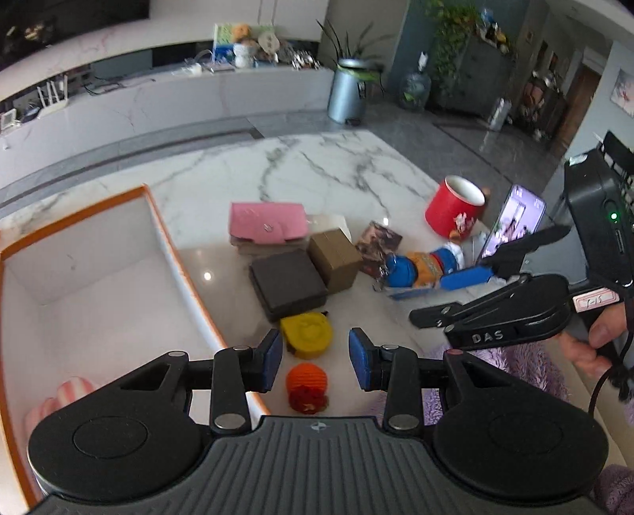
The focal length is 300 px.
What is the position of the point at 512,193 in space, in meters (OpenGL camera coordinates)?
(0.310, 0.115, -0.389)

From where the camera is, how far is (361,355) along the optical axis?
11.4 cm

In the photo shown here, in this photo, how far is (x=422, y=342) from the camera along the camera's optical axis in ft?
1.158

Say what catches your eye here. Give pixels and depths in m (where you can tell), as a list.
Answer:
- pink-striped plush (73, 392)
- marble table (317, 166): 0.585 m
- orange knitted ball (306, 380): 0.259 m
- yellow tape measure (307, 334): 0.314 m

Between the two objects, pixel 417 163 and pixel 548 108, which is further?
pixel 548 108

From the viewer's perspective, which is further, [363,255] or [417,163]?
[417,163]

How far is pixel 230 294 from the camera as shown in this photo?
35.2 cm

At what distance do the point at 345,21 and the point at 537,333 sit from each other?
237.9 centimetres

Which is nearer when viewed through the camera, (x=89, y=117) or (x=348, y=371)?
(x=348, y=371)

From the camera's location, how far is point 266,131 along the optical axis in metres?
1.558

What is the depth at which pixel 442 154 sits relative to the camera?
71.73 inches

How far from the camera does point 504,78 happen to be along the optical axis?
8.040ft

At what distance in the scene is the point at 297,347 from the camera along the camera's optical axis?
0.301m

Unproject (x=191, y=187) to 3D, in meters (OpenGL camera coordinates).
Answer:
(-0.222, 0.138, -0.478)

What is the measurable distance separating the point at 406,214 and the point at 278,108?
1591 millimetres

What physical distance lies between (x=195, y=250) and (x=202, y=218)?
0.218 ft

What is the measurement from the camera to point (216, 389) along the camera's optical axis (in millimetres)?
73

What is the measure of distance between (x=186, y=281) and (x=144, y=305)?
0.147 metres
